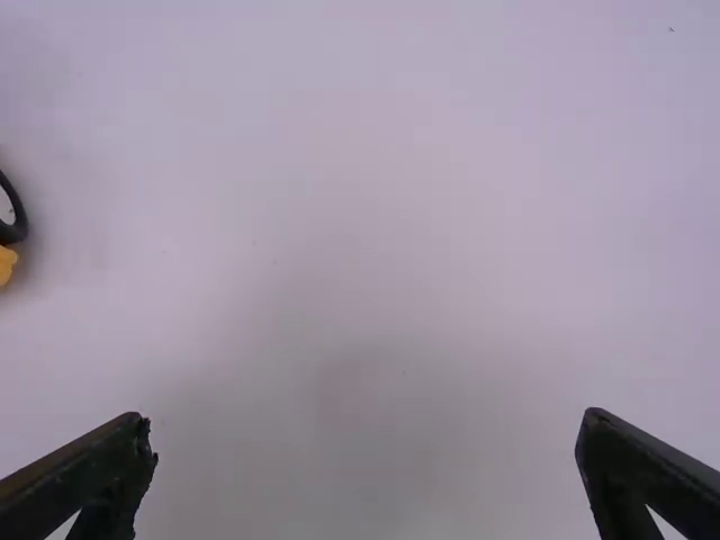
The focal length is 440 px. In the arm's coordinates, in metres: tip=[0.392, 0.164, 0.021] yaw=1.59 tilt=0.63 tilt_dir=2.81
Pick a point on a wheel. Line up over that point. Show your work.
Wheel: at (12, 212)
Going straight down, the gripper lands at: (323, 400)
Gap right in the picture ~ -0.093 m
Gap up in the picture ~ 0.058 m
Picture right, in the arm's axes = (cos(yaw), sin(yaw)) = (cos(1.59), sin(1.59)) = (-0.019, 1.000)
Picture up, in the arm's axes = (-sin(yaw), cos(yaw)) = (-1.000, -0.019)
Move = gap right * picture right + gap up * picture up = -0.093 * (-0.019, 1.000) + 0.058 * (-1.000, -0.019) = (-0.056, -0.094) m
Target = tip + move = (0.392, 0.164) + (-0.056, -0.094) = (0.336, 0.070) m
Length of the move = sqrt((-0.056)**2 + (-0.094)**2) = 0.109 m
Lined up before the move (within 0.02 m)? 0.109 >= 0.02, so no
